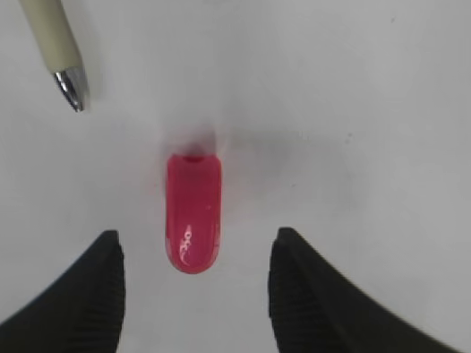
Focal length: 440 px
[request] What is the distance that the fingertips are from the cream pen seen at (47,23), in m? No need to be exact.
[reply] 0.09 m.
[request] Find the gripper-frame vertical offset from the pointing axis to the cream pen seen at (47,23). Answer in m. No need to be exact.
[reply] 0.05 m up.
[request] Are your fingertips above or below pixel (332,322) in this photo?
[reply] Above.
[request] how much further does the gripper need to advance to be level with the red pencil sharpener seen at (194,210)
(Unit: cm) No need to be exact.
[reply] 3 cm.
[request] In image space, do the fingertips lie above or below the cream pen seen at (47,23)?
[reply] Below.
